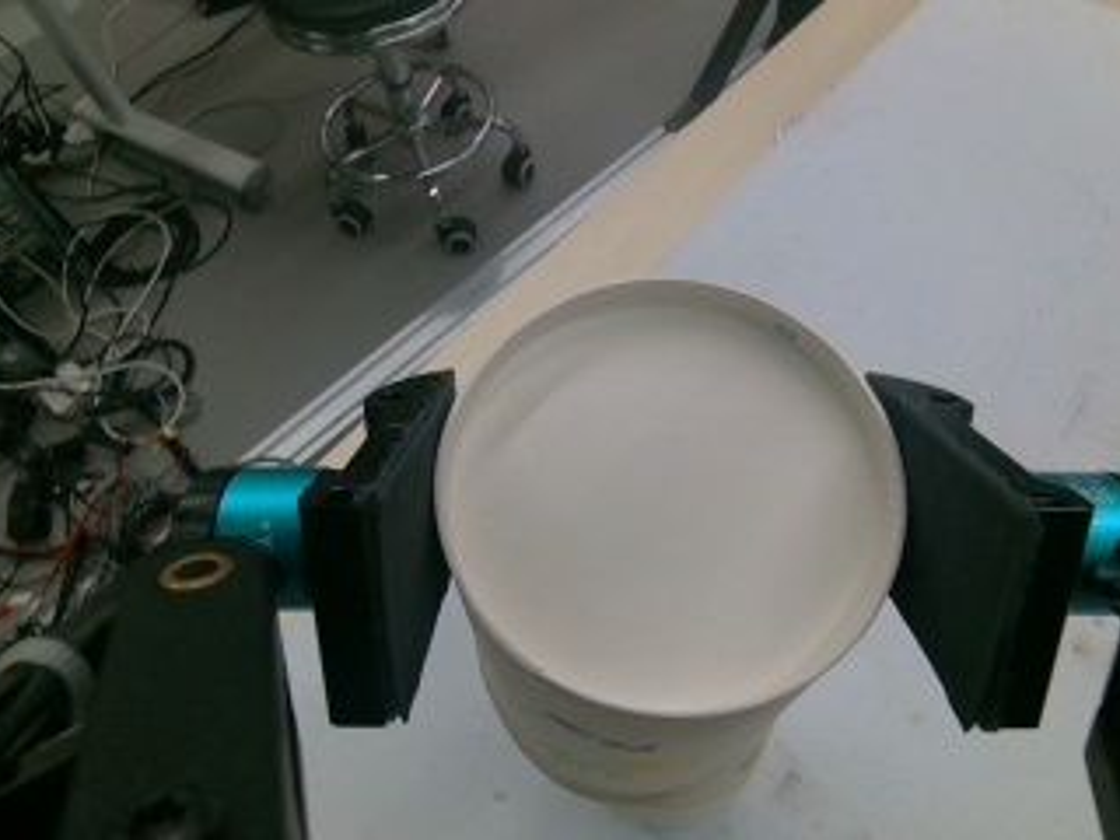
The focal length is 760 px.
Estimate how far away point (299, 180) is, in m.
1.478
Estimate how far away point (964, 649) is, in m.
0.076
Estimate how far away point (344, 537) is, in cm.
7.2
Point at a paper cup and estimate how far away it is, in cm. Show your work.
Location: (670, 495)
Edge pixels: (471, 389), (826, 668)
Size in the image = √((826 − 471)² + (668 − 389)²) = 452 px
Actual size ≈ 4.6 cm
Distance from the camera = focal length × actual size ÷ size in the image = 760 × 4.6 ÷ 452 = 7.7 cm
